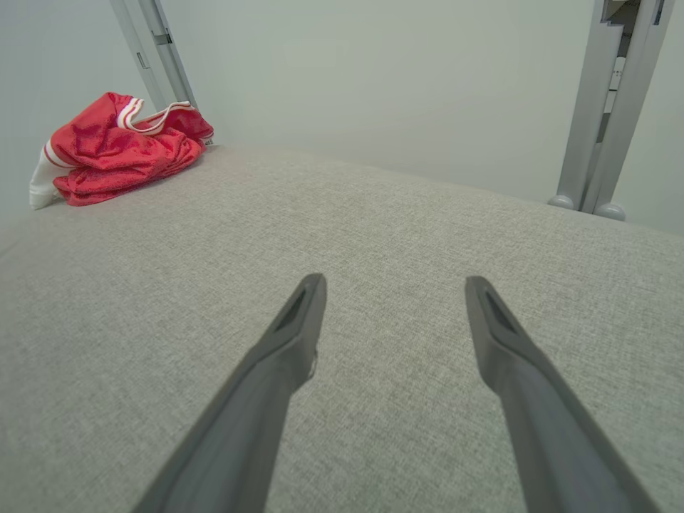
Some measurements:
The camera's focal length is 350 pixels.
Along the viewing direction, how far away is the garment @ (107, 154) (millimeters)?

361 mm

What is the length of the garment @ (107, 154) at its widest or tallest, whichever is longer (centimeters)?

18.9 cm

